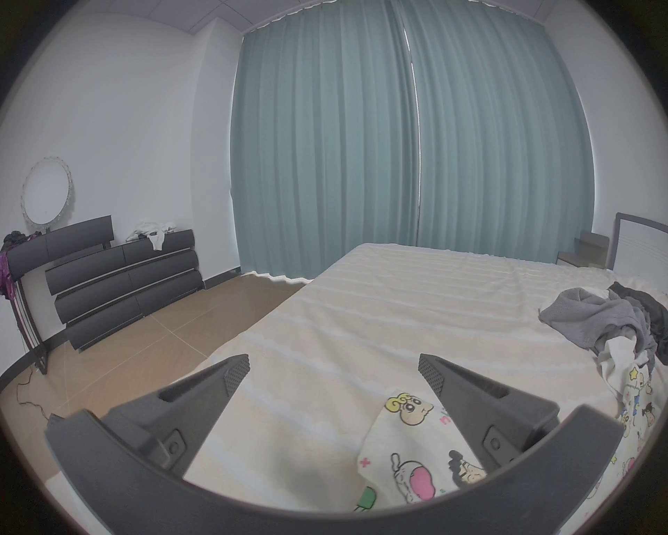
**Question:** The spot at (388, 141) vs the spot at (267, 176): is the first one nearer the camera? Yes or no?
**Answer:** yes

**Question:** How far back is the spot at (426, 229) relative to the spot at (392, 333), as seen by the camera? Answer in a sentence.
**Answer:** Taking the spot at (392, 333) as the reference, the spot at (426, 229) is farther away by 0.836 m.

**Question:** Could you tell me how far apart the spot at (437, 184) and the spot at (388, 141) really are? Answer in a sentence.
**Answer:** distance from the spot at (437, 184) to the spot at (388, 141) is roughly 0.439 m

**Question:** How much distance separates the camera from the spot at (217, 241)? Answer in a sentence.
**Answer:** The distance between the lens and the spot at (217, 241) is 1.529 m.

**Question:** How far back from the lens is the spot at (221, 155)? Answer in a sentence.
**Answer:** The image puts the spot at (221, 155) at a depth of 1.364 m.

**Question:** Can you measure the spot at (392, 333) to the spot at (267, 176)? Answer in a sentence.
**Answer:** The actual distance between the spot at (392, 333) and the spot at (267, 176) is close to 1.597 m.

